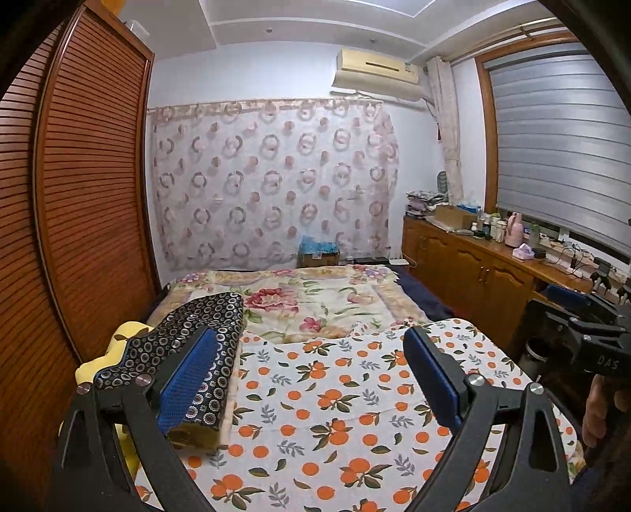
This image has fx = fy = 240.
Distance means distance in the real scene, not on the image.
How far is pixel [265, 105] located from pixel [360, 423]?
Just about 214.7 cm.
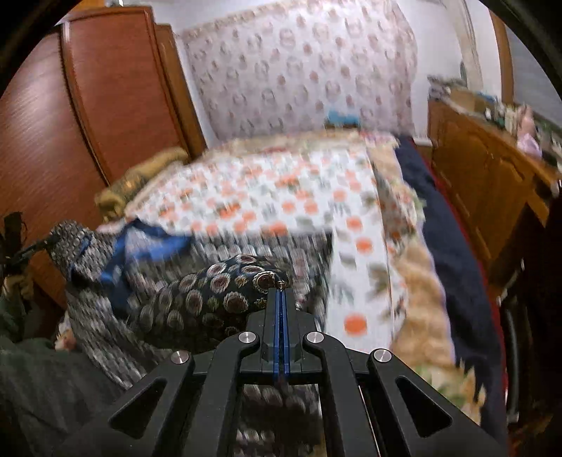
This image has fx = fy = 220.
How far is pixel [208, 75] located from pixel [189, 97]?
Just about 31.1 cm.
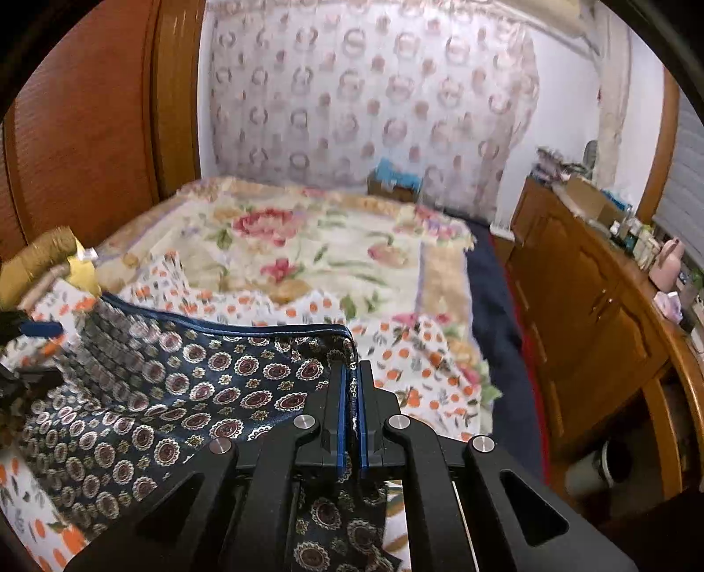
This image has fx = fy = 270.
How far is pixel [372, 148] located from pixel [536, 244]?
Just about 118.8 cm.
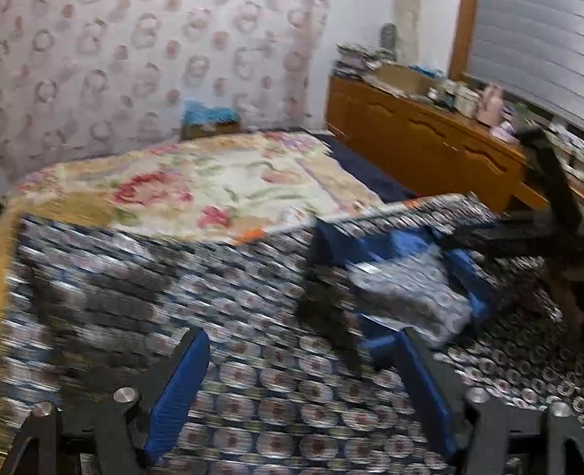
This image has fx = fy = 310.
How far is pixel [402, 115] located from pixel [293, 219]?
Just about 113.1 cm.
